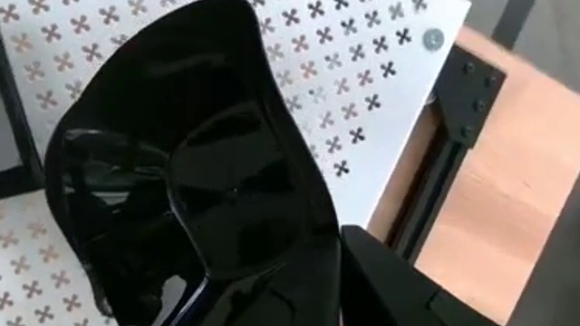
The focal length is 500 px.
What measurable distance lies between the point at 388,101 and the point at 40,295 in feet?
0.543

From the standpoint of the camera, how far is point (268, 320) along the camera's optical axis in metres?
0.065

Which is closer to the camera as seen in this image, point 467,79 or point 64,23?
point 64,23

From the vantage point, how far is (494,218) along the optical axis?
1.291ft

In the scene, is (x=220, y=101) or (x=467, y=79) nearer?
(x=220, y=101)

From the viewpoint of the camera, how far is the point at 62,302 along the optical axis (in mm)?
204

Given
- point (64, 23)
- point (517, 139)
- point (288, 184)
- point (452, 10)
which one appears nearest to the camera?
point (288, 184)

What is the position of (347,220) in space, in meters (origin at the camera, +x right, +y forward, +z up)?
(0.026, 0.225, -0.025)

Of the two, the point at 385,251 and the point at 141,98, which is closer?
the point at 385,251

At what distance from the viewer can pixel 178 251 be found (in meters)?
0.142

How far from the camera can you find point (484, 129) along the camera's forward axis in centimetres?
37.9

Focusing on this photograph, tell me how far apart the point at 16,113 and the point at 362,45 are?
5.40 inches

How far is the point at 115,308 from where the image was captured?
151mm

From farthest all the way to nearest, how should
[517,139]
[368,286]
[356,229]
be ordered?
[517,139] → [356,229] → [368,286]

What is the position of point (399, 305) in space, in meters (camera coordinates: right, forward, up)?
(0.015, 0.069, -0.020)

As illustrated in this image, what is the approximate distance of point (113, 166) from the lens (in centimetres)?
14.1

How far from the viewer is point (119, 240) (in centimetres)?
14.6

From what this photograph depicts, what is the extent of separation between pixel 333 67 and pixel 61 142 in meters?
0.115

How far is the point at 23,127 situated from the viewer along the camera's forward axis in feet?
0.583

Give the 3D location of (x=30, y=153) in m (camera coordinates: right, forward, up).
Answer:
(-0.093, 0.179, 0.003)

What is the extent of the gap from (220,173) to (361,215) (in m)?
0.107

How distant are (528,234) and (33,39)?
375mm
